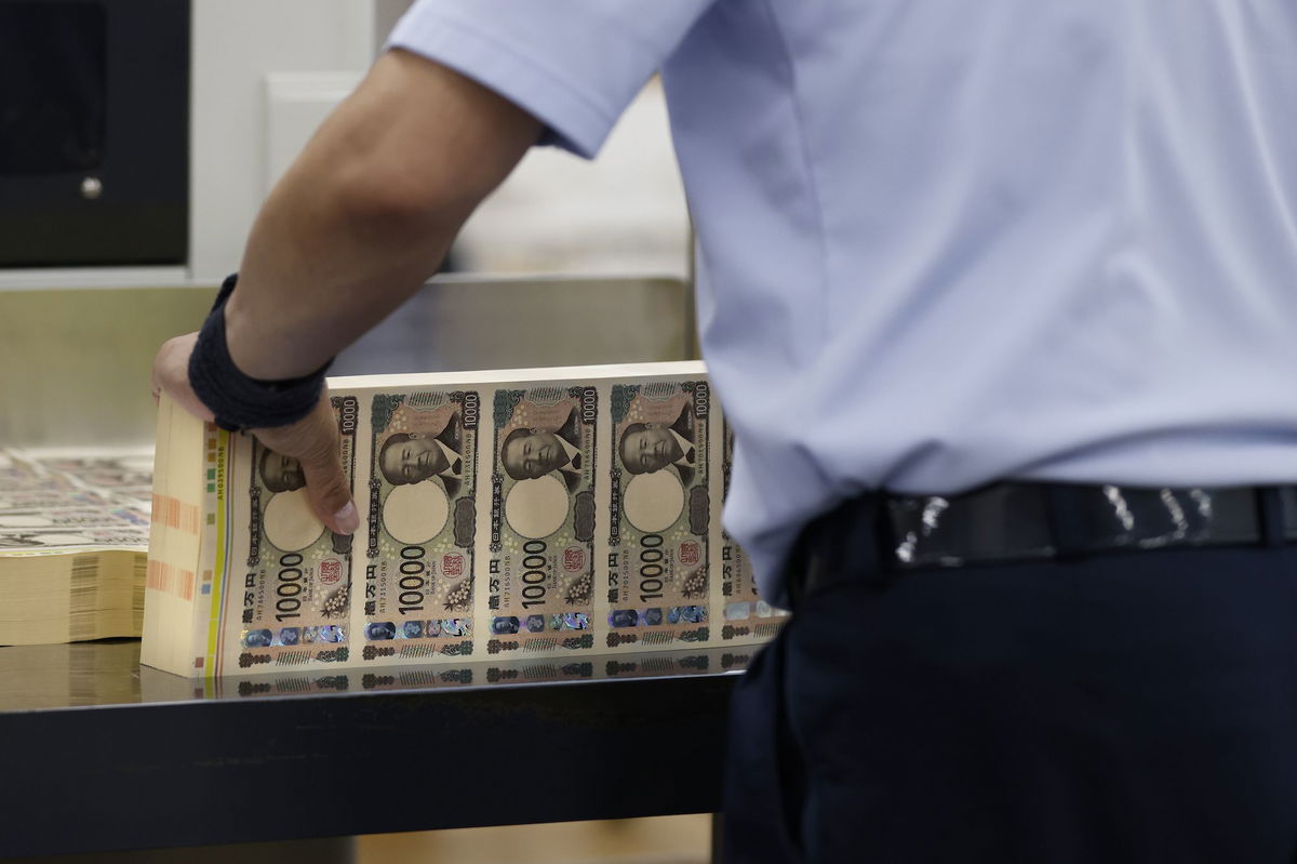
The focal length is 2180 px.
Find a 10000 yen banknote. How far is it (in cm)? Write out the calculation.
Position in the image: (296, 562)
Opposite edges: (288, 663), (335, 398)
Apparent size = sqrt((335 - 288)^2 + (663 - 398)^2) = 269 px
Actual size ≈ 15.9 cm
Depth = focal length * actual size / apparent size = 2180 * 15.9 / 269 = 128.9 cm
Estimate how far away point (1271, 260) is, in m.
1.050
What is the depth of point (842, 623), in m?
1.037
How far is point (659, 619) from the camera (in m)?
1.337
